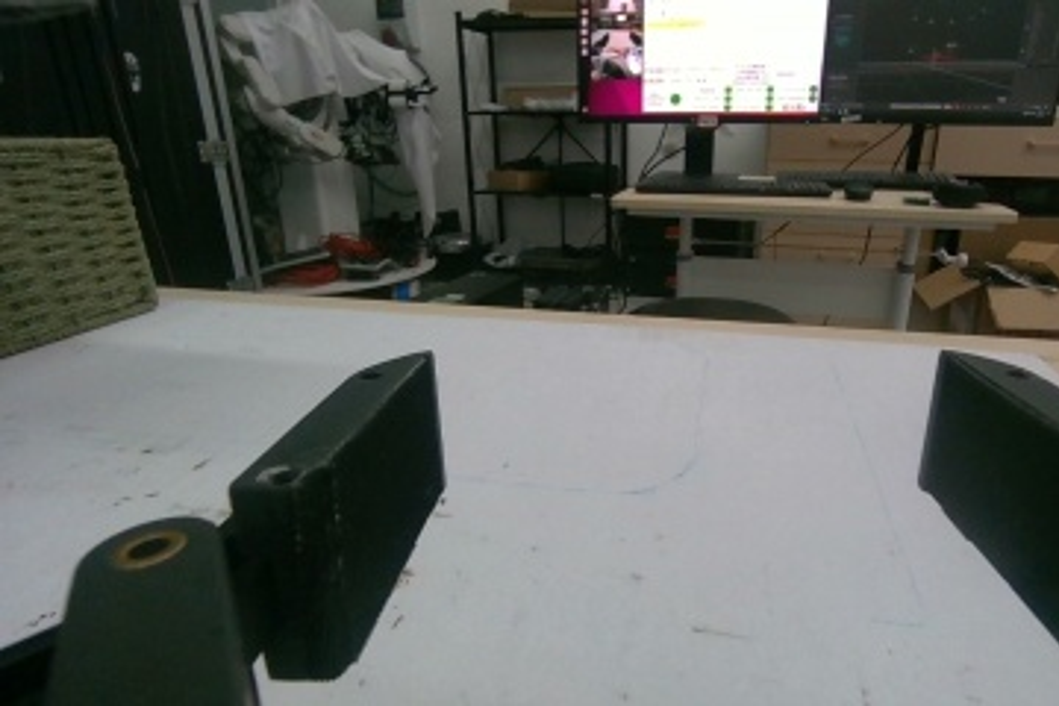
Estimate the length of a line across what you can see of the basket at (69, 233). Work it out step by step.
Actual span ≈ 12.5 cm
Edge pixels: (77, 139), (77, 330)
Apparent span = 330 − 139 = 191 px
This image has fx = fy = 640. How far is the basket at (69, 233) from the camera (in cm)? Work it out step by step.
Distance from the camera = focal length × actual span ÷ apparent span = 640 × 12.5 ÷ 191 = 41.9 cm
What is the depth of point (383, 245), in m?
2.903
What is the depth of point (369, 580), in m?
0.076
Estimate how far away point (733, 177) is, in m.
1.637
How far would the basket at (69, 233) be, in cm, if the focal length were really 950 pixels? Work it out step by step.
Distance from the camera = focal length × actual span ÷ apparent span = 950 × 12.5 ÷ 191 = 62.2 cm
